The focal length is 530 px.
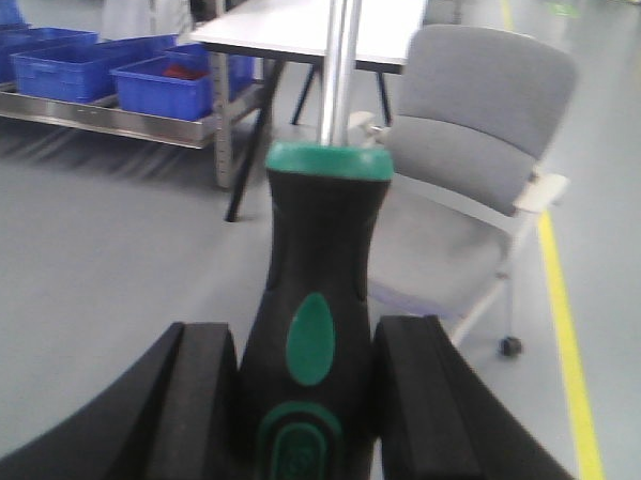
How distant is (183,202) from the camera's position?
2.175 metres

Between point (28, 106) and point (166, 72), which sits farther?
point (166, 72)

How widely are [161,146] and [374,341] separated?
264.4 cm

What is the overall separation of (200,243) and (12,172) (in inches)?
39.98

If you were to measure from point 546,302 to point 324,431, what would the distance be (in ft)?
6.176

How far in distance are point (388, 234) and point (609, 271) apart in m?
1.116

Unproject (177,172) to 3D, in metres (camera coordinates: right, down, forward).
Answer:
(-0.653, -0.307, 2.380)

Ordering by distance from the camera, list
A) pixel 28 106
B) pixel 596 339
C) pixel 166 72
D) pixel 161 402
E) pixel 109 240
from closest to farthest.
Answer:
pixel 161 402, pixel 596 339, pixel 109 240, pixel 28 106, pixel 166 72

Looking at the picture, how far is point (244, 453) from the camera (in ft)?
0.335

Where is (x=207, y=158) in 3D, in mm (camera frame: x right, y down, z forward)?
(-544, -390, 2508)

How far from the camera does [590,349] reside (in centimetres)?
164.8

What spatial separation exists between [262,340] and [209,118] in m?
2.049

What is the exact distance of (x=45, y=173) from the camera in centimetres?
229.8

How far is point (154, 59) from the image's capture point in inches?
88.45

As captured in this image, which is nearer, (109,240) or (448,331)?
(448,331)

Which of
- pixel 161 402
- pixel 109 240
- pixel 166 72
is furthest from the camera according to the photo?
pixel 166 72

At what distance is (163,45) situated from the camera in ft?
8.624

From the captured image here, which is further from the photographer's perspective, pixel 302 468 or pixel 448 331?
pixel 448 331

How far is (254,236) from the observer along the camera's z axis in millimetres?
2012

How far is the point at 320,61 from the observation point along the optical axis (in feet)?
5.220

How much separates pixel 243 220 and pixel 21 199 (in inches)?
35.82

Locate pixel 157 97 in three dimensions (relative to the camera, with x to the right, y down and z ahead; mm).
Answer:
(-611, -536, 1960)

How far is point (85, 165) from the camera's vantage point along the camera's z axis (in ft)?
7.820
